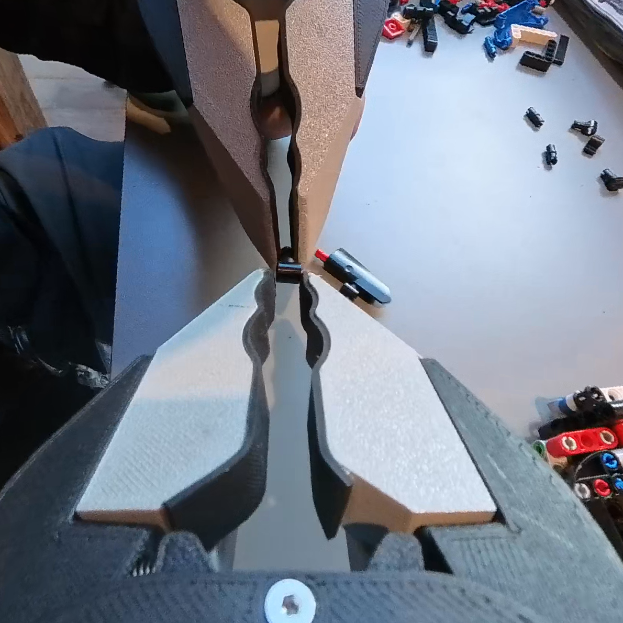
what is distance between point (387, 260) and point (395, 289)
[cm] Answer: Approximately 1.8 centimeters.
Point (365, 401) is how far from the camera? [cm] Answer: 8.4 centimeters from the camera.
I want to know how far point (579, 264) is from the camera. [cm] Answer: 24.7 centimeters or so.
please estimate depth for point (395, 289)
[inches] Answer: About 8.6 inches.
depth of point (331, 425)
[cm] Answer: That's 7.9 centimeters.
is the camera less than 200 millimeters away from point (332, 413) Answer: yes
